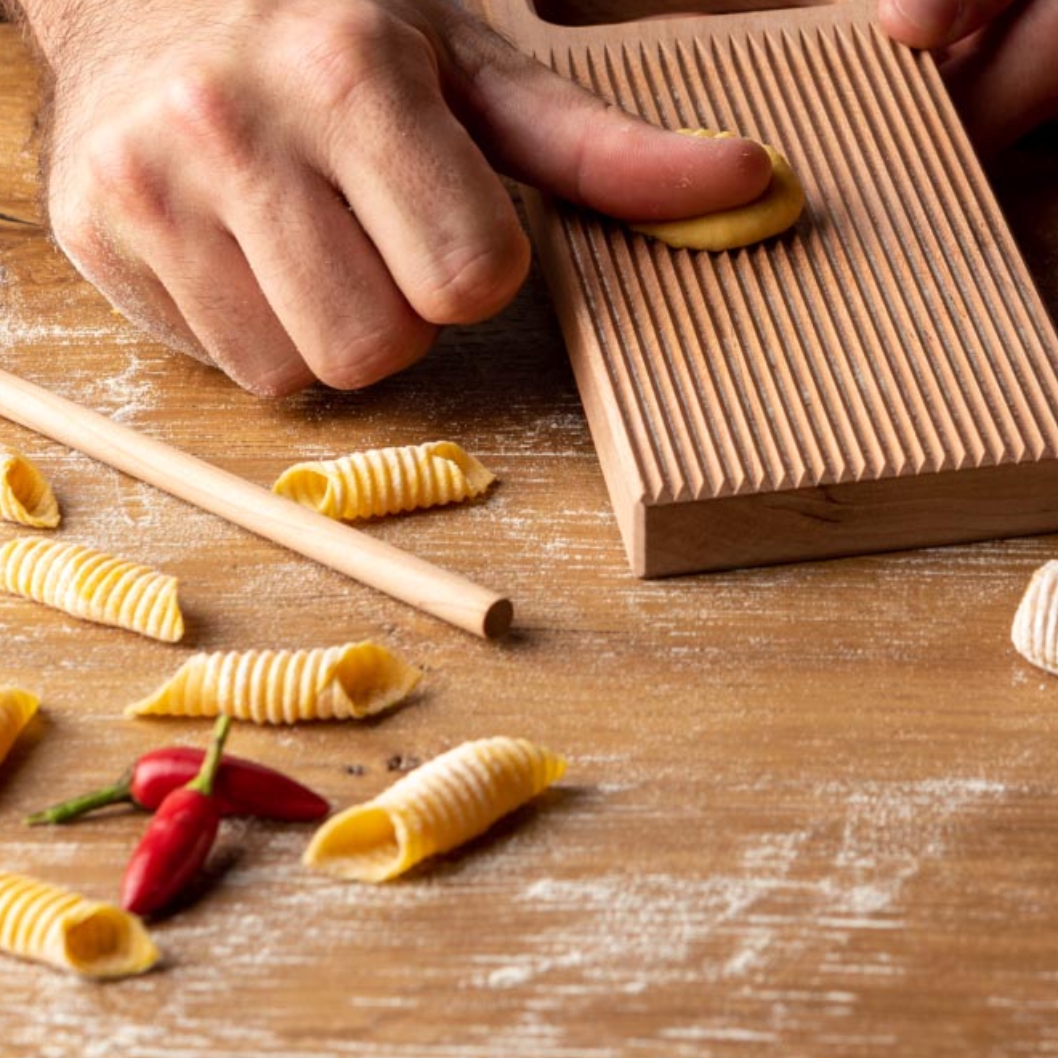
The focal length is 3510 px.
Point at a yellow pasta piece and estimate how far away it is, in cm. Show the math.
Position in the image: (286, 683)
Opposite edges: (124, 710), (420, 675)
Size in pixels = sqrt((420 - 124)**2 + (710 - 675)**2) = 298 px
True size ~ 5.4 cm
Depth = focal length * true size / size in pixels = 3510 * 5.4 / 298 = 63.6 cm
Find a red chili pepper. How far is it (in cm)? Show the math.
Position in the image: (180, 771)
Opposite edges: (29, 818), (326, 802)
Size in pixels = sqrt((326 - 29)**2 + (818 - 802)**2) = 297 px
True size ~ 5.2 cm
Depth = focal length * true size / size in pixels = 3510 * 5.2 / 297 = 61.5 cm
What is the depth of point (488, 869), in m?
0.61
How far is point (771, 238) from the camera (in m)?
0.73
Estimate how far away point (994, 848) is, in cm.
61.4
